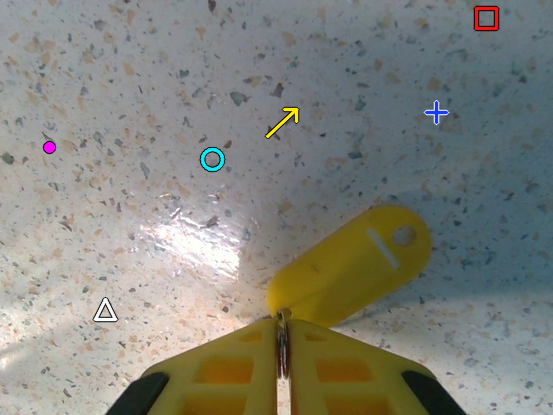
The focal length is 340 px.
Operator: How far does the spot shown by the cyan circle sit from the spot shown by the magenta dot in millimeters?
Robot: ~48 mm
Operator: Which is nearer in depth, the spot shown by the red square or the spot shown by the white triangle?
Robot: The spot shown by the red square
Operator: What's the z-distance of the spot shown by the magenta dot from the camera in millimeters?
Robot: ~94 mm
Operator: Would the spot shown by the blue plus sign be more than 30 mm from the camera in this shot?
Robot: Yes
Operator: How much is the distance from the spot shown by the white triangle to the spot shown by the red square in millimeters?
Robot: ~129 mm
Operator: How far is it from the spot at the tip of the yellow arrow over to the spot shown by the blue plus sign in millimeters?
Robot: ~33 mm
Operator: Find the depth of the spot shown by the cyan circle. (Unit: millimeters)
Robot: ~89 mm
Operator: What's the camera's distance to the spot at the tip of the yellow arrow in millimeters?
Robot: ~82 mm
